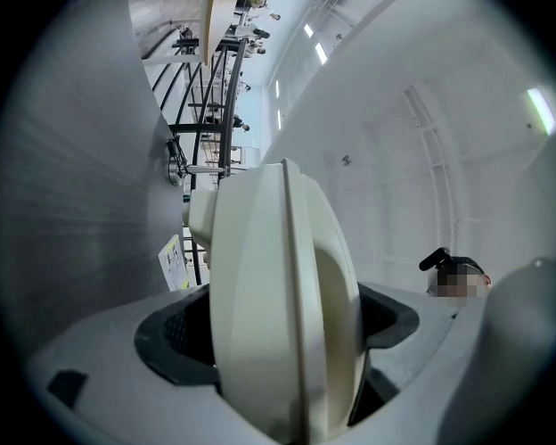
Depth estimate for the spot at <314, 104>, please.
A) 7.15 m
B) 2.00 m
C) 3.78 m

B

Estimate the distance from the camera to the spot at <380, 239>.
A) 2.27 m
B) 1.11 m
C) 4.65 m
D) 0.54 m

A

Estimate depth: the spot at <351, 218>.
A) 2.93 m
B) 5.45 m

A

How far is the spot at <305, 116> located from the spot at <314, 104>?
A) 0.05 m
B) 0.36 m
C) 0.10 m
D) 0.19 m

B

